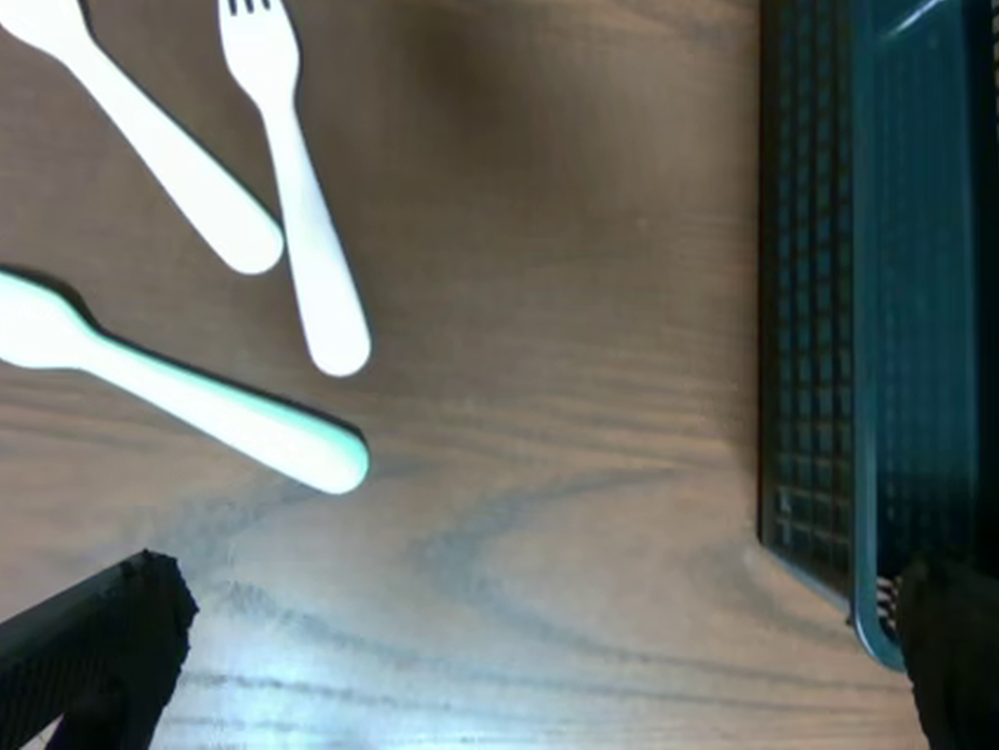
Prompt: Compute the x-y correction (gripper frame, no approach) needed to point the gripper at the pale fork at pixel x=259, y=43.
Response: Left: 10.2 cm / up: 4.3 cm.

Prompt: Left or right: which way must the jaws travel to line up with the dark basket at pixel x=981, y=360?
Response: Right.

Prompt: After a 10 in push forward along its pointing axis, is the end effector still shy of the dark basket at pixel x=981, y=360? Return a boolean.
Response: False

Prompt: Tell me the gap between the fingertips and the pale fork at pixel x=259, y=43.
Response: 25.5 cm.

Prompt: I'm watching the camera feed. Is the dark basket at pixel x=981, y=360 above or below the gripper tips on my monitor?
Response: Above.

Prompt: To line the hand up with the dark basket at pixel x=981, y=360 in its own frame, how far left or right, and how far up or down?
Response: Right: 19.2 cm / down: 8.3 cm.

